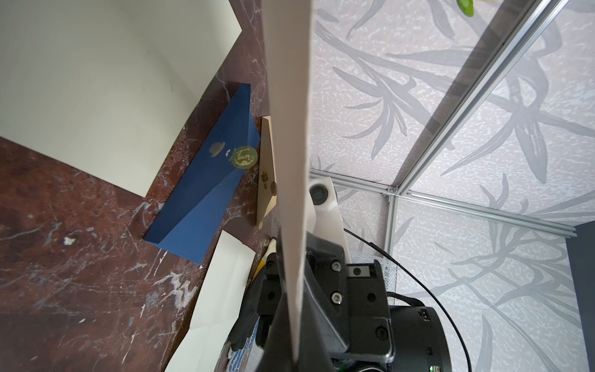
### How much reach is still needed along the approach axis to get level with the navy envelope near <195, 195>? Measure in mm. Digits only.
125

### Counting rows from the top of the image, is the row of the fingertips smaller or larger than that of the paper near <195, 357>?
Smaller

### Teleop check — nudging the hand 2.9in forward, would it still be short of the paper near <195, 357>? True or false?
True

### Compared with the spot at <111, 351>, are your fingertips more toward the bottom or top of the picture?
Top

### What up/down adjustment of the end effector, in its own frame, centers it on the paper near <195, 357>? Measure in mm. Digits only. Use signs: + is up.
-281

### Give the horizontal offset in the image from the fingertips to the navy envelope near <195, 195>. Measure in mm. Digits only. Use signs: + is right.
-104

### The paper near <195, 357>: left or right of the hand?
left

